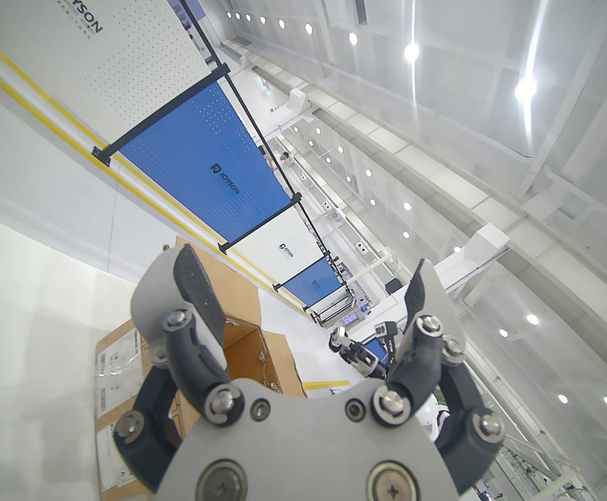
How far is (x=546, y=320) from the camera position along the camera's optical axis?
160.61 inches

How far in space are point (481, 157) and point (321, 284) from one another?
12.345 ft

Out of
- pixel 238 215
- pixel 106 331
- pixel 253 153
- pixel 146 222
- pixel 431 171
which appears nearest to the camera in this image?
pixel 106 331

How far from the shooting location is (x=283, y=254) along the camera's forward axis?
3.45 metres

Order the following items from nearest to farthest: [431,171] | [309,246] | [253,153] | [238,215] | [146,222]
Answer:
[146,222], [253,153], [238,215], [309,246], [431,171]

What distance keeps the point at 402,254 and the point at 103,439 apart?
7.42m

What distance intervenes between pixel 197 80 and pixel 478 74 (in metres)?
4.00

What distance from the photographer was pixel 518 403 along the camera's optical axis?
540.0 cm

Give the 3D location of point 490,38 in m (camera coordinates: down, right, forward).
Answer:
(-2.886, 2.459, 2.707)

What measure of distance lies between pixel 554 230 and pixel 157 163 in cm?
544.5

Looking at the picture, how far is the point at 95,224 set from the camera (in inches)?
50.47

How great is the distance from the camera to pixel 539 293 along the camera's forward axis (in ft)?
13.26

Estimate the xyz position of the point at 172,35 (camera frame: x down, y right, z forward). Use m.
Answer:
(-1.419, -0.896, 1.377)

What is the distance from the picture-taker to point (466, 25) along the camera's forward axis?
9.362 ft

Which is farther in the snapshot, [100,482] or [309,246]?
[309,246]

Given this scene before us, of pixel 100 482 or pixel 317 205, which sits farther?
pixel 317 205

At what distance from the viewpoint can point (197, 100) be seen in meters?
1.70

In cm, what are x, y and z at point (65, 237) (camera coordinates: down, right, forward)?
(-6.4, -121.6, 105.8)

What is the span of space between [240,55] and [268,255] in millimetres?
8114

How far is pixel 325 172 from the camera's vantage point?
25.105ft

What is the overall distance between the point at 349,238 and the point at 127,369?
23.645 ft

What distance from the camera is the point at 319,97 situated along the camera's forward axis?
694.0 centimetres

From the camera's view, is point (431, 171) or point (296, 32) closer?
point (431, 171)
